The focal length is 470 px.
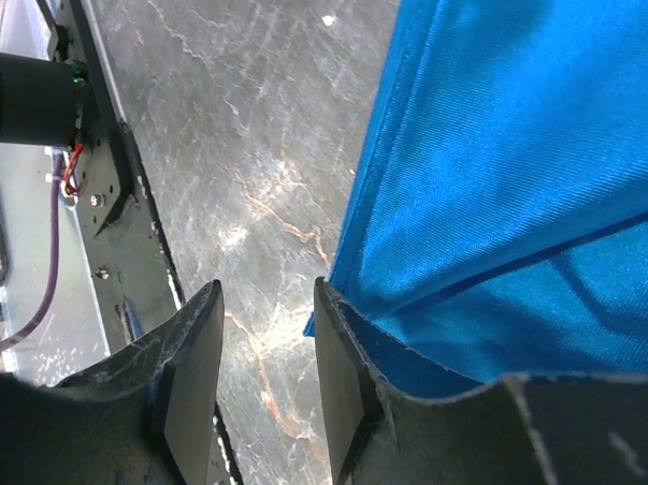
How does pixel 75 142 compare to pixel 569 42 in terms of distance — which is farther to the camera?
pixel 75 142

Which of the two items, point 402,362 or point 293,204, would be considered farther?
point 293,204

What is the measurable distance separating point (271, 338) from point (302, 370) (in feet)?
0.073

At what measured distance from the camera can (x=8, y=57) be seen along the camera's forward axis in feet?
0.955

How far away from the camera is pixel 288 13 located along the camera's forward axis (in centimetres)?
18.7

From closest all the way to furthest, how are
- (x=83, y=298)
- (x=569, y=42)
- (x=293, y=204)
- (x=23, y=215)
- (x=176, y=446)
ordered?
(x=176, y=446)
(x=569, y=42)
(x=293, y=204)
(x=83, y=298)
(x=23, y=215)

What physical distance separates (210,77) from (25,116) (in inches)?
6.26

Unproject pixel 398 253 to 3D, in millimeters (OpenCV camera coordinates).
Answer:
(21, 3, 137)

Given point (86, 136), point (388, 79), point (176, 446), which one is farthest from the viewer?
point (86, 136)

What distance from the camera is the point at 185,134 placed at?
0.250 m

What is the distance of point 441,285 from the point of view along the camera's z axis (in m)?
0.129

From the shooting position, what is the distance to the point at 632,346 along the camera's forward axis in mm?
111

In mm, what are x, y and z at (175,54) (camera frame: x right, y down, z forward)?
(-84, -106, 253)

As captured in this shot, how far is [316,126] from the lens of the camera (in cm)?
18.0

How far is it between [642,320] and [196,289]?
0.199m

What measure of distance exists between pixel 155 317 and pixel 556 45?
25.3cm

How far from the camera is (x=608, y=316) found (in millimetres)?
112

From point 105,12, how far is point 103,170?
118 millimetres

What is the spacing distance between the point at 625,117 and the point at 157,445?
107mm

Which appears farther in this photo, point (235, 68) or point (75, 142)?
point (75, 142)

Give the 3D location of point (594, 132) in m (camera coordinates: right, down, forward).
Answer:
(0.057, -0.023, 0.105)

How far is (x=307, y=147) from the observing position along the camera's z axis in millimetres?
184

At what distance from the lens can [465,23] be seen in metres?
0.121
